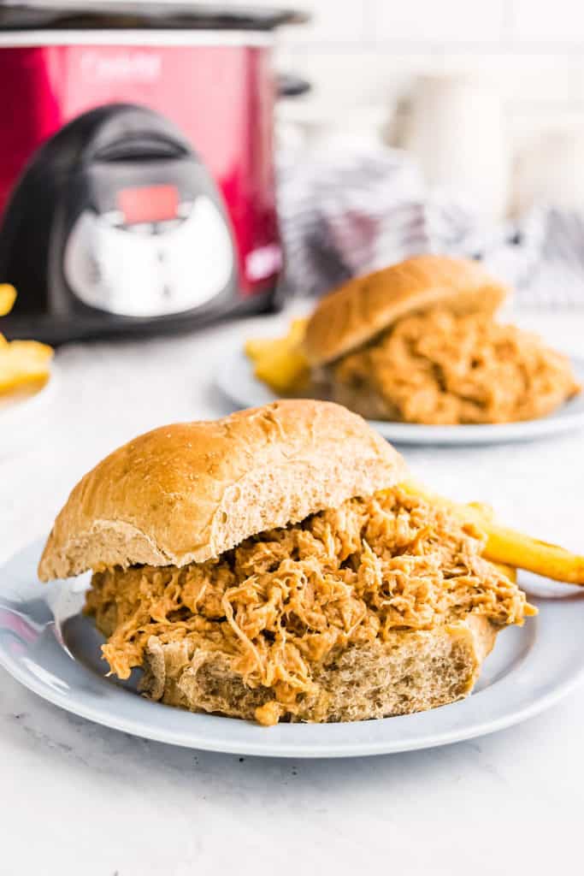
Of the two, the bottom bun at pixel (335,678) and the white jar at pixel (460,141), the farther is the white jar.
In real life, the white jar at pixel (460,141) is about 12.4 centimetres long.
Side to side, the width of the white jar at pixel (460,141) is about 7.5 centimetres.
The true length of the toasted bun crust at pixel (217,486), not its pixel size, is 9.3 centimetres.
